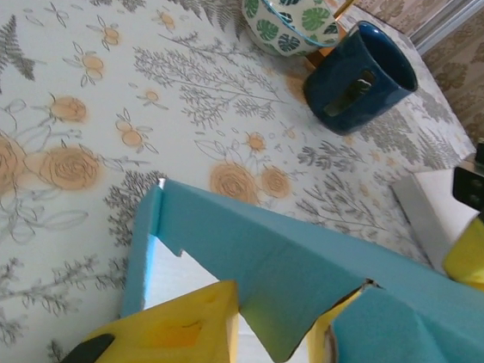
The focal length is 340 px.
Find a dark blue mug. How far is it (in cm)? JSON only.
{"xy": [367, 74], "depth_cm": 29.4}
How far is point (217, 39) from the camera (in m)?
0.323
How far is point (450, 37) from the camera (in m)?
0.762
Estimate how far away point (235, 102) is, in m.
0.294
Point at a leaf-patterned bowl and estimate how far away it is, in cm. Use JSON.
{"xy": [275, 33], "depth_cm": 31.7}
